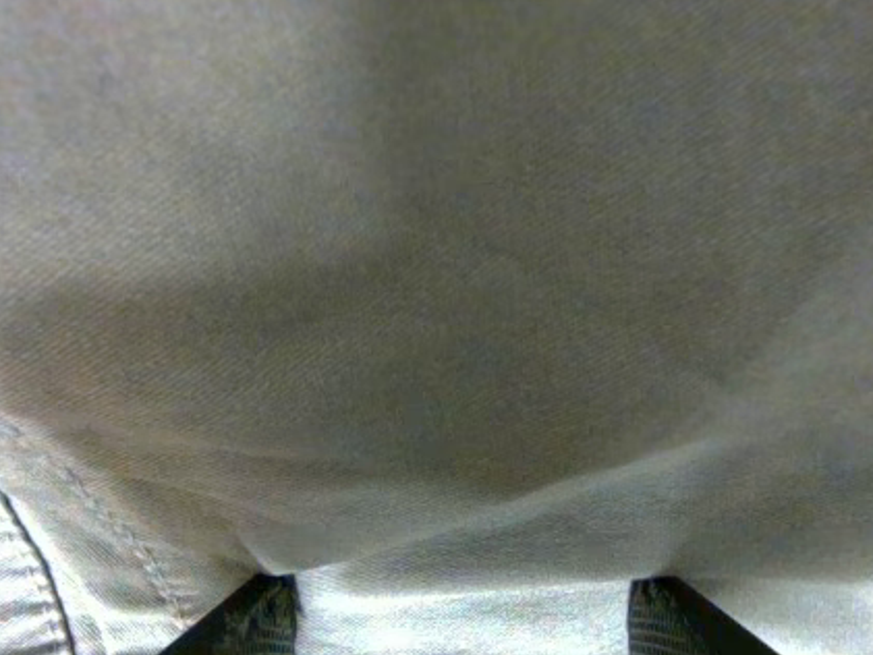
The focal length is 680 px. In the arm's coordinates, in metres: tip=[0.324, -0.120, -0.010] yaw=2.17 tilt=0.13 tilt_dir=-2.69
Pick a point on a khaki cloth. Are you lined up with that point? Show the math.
Khaki cloth: at (457, 243)
Going straight down, the gripper lands at: (454, 587)
Error right in the image ≈ 0.001 m
Error up in the image ≈ 0.050 m
Image right, in the arm's axes = (cos(yaw), sin(yaw)) = (cos(2.17), sin(2.17)) = (-0.564, 0.826)
Image up, in the arm's axes = (-sin(yaw), cos(yaw)) = (-0.826, -0.564)
Move = error right × image right + error up × image up = 0.001 × (-0.564, 0.826) + 0.050 × (-0.826, -0.564) = (-0.042, -0.027) m
New position = tip + move = (0.324, -0.120) + (-0.042, -0.027) = (0.282, -0.147) m
Distance to move = √((-0.042)² + (-0.027)²) = 0.050 m
Lined up (within 0.02 m)? 0.050 ≥ 0.02, so no
